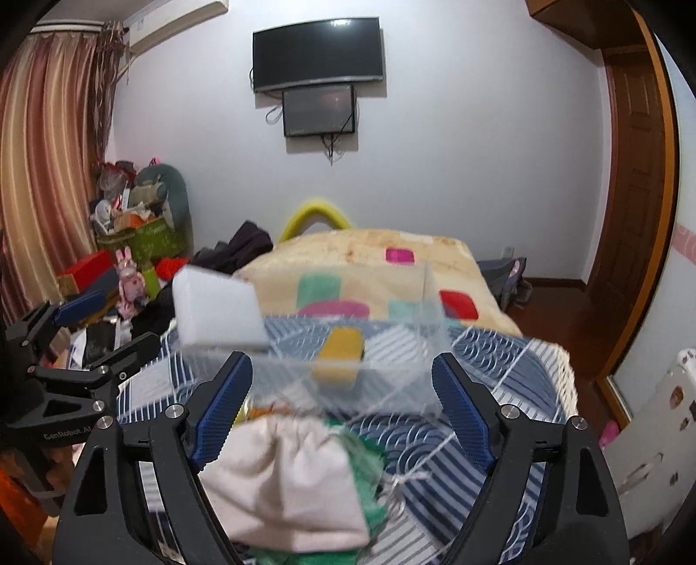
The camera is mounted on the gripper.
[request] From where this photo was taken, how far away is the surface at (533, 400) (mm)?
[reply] Roughly 195 millimeters from the viewpoint.
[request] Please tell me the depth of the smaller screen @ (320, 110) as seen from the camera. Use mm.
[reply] Looks like 1210 millimeters.
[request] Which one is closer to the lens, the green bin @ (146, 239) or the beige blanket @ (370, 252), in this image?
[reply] The nearer one is the beige blanket.
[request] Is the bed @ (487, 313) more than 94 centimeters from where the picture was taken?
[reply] no
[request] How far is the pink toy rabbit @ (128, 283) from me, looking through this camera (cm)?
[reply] Somewhere near 88.5 centimeters.
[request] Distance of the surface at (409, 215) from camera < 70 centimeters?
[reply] no
